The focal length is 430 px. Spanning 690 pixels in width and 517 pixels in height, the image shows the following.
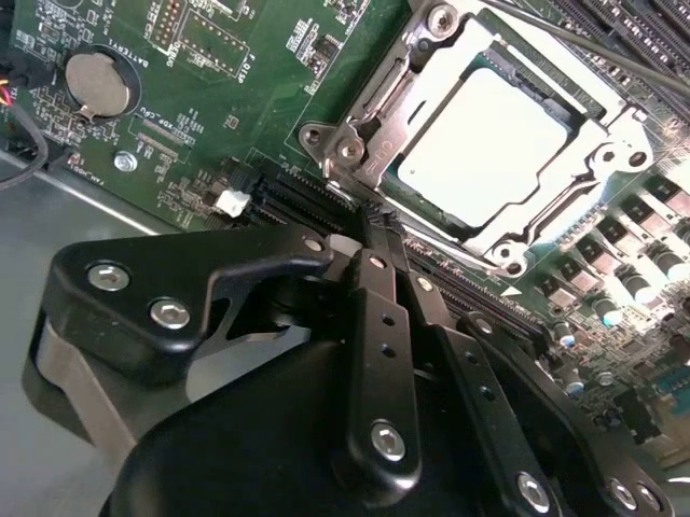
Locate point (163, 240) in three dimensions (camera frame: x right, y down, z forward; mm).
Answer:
(-36, -3, 85)

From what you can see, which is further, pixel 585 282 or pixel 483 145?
pixel 585 282

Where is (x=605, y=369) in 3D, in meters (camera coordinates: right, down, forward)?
(0.124, 0.054, 0.200)

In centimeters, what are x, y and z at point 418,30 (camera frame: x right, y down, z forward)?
(2.1, -6.4, 12.0)

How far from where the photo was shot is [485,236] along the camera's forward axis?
0.155 metres

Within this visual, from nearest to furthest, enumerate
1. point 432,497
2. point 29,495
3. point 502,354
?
point 432,497
point 502,354
point 29,495

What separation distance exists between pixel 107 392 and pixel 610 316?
7.01 inches

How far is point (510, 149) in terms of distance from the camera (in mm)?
136

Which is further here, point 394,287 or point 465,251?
point 465,251

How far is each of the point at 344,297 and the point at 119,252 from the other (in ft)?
0.182

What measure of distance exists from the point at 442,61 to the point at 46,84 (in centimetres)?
12.7

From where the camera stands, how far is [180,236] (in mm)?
89

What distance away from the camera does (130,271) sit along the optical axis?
0.074 m

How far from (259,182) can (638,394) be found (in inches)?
8.09

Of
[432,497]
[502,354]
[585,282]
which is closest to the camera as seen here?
[432,497]

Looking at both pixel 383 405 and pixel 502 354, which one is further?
pixel 502 354

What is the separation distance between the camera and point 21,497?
0.226 m

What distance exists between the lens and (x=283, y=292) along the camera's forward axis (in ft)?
0.352

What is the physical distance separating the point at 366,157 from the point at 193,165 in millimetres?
63

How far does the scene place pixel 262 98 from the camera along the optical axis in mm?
139

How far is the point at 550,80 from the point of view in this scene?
0.128 meters

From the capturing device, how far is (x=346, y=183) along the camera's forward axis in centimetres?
15.2

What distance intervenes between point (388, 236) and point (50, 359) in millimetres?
99
